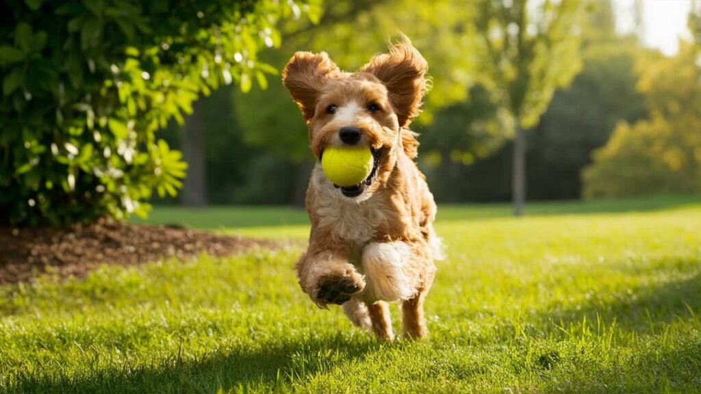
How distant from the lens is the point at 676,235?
11.2m

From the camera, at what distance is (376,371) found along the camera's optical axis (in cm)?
361

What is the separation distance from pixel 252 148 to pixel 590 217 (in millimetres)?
25606

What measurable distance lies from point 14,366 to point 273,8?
4230 millimetres

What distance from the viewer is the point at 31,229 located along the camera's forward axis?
8.02 metres

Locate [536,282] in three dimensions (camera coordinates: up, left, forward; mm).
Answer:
(-809, -1749, 6711)

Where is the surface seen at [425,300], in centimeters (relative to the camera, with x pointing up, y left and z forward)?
(-86, -62, 594)

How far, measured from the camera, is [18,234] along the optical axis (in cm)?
785

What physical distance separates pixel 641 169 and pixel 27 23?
34200 mm

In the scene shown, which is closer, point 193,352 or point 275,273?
point 193,352

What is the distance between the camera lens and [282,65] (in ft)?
69.5

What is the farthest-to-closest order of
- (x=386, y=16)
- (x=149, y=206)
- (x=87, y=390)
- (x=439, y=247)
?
1. (x=386, y=16)
2. (x=149, y=206)
3. (x=439, y=247)
4. (x=87, y=390)

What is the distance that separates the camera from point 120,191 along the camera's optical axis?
832 centimetres

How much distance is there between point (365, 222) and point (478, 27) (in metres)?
18.4

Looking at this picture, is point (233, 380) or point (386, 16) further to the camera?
point (386, 16)

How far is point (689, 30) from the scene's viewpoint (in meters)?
25.7

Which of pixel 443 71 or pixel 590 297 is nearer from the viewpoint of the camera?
pixel 590 297

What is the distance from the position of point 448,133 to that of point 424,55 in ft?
42.2

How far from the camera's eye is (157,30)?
630 centimetres

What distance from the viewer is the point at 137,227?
350 inches

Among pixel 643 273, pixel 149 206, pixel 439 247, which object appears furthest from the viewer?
pixel 149 206

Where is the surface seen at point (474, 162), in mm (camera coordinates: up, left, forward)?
(2036, -7318, 42000)

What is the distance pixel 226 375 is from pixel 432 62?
18.2 m
